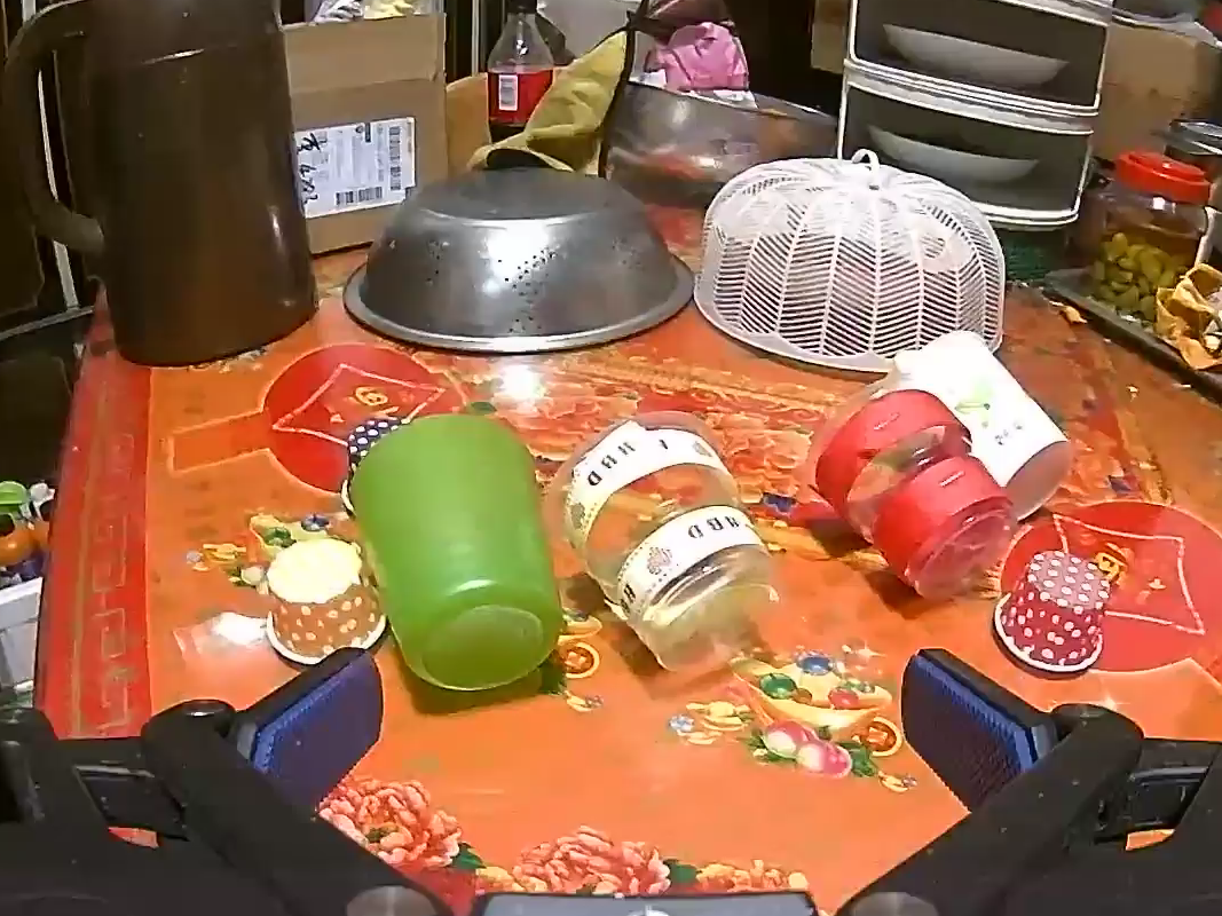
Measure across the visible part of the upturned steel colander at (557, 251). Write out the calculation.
True size: about 21.1 cm
Edge pixels: (364, 266), (665, 243)
Apparent size = sqrt((665 - 364)^2 + (266 - 243)^2) = 302 px
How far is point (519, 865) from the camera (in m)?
0.235
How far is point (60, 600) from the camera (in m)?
0.309
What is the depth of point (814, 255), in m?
0.489
